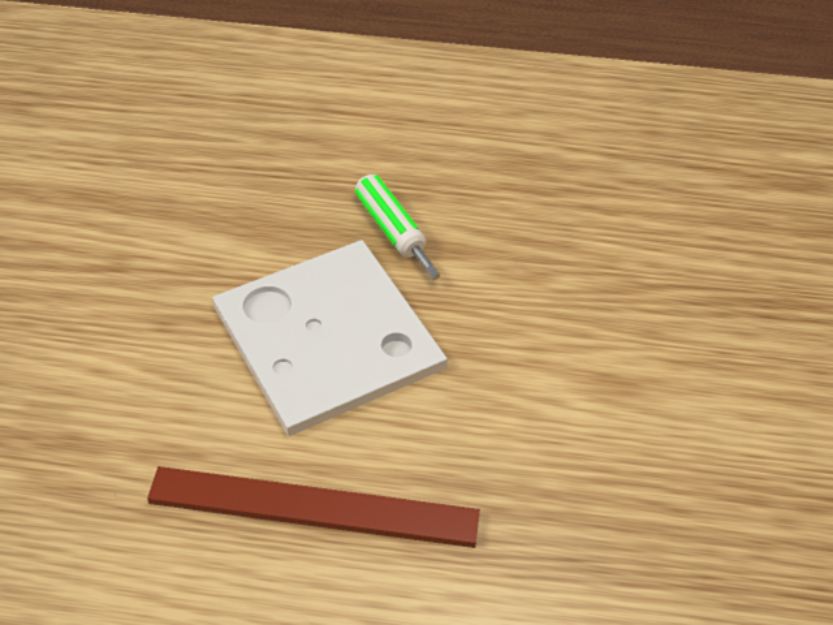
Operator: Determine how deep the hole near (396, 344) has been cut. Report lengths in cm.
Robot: 0.9
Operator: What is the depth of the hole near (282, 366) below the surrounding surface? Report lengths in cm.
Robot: 0.3
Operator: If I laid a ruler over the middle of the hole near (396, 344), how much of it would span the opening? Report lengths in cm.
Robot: 2.2
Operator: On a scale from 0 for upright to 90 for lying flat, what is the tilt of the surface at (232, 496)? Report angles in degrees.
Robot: 90
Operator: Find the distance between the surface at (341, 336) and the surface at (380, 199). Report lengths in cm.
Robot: 12.7
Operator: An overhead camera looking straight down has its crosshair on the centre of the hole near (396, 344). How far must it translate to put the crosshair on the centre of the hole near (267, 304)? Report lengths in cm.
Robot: 9.9
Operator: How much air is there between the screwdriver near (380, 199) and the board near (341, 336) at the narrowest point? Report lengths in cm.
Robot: 1.8
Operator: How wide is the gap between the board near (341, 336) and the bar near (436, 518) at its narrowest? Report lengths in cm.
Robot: 3.9
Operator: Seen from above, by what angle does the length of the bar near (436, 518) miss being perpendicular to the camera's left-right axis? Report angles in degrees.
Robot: 83
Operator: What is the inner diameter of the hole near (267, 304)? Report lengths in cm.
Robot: 3.5
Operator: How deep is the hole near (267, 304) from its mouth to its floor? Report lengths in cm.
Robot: 0.6
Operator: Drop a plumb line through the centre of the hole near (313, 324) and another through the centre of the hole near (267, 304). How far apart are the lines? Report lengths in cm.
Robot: 3.9
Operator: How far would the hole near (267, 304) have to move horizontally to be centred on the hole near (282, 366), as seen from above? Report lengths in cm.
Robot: 5.8
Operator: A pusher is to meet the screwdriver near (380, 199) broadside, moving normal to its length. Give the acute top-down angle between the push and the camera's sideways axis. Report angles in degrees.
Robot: 31
